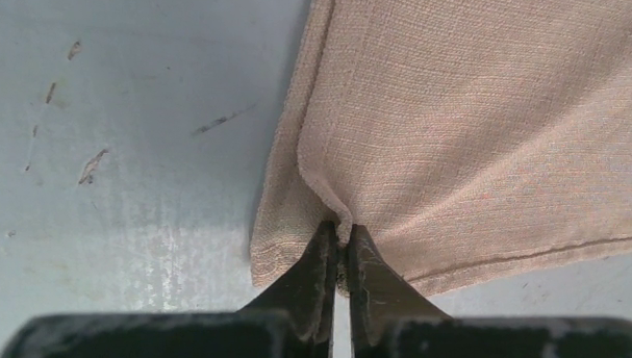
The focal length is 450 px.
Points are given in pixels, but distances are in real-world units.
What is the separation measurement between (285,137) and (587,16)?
0.10 metres

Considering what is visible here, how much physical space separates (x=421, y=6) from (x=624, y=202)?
6.57 inches

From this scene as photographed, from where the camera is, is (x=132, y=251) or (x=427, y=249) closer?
(x=132, y=251)

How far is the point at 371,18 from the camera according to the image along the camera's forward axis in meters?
0.11

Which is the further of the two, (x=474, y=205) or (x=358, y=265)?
(x=474, y=205)

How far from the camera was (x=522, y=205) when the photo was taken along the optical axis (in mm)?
182

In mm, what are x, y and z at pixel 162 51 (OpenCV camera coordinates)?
(-34, -28, 102)

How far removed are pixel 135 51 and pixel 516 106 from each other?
0.385 ft

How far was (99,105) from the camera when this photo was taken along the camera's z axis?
10.4 centimetres

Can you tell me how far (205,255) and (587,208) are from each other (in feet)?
0.57

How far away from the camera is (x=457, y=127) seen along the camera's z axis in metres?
0.14

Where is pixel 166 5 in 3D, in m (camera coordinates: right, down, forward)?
(-0.031, -0.036, 0.097)

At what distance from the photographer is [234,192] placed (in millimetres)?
131

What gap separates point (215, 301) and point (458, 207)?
95 millimetres

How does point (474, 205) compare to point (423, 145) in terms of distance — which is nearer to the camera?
point (423, 145)

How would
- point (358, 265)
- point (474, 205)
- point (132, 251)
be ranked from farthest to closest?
point (474, 205) > point (132, 251) > point (358, 265)

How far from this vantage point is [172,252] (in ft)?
0.45

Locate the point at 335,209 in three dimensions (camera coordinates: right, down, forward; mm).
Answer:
(7, 10, 143)

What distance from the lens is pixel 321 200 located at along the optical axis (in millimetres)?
142

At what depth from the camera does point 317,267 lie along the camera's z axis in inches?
3.99

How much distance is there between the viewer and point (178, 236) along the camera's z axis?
134mm

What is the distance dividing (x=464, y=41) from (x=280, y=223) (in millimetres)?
78

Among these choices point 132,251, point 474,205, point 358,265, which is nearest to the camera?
point 358,265
